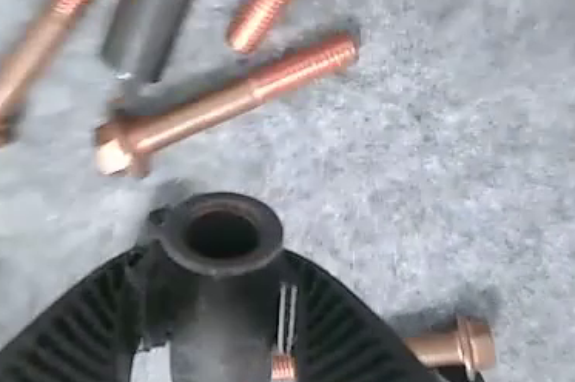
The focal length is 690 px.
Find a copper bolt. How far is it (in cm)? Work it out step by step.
Position in the image: (127, 140)
Edges: (97, 163), (339, 33)
Apparent span = sqrt((339 - 97)^2 + (163 - 33)^2) = 275 px
Real span: about 7.4 cm
Depth = focal length * real span / apparent span = 690 * 7.4 / 275 = 18.6 cm
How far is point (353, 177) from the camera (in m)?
0.203
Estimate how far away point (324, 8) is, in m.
0.185
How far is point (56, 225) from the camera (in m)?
0.214
